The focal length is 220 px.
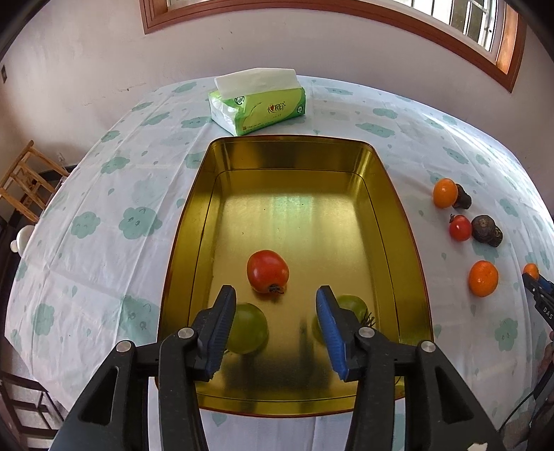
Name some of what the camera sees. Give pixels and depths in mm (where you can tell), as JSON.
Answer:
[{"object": "red tomato", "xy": [267, 270], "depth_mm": 155}, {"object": "wooden chair", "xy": [23, 182]}, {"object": "green tissue pack", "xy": [258, 102], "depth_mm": 274}, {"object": "gold tin tray", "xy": [401, 221], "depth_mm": 158}]

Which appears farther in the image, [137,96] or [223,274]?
[137,96]

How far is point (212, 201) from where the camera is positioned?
0.224 m

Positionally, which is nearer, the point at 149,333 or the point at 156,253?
the point at 149,333

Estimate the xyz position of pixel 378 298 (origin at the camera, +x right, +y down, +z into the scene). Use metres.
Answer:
(0.088, 0.062, 0.166)

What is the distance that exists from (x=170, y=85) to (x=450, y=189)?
709 millimetres

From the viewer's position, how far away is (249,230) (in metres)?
0.206

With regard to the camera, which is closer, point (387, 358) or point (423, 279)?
point (387, 358)

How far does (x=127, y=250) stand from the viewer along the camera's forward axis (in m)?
0.192

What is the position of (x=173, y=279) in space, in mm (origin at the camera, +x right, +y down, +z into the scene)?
(-71, 36, 135)

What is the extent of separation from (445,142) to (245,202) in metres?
0.432

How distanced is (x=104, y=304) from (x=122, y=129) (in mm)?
393

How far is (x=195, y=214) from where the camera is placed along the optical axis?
0.179m

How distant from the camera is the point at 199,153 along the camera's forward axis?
10.95 inches

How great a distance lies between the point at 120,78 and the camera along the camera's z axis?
651 mm

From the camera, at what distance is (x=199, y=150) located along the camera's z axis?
0.282 metres

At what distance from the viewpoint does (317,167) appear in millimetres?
247

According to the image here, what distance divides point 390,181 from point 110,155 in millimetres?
438
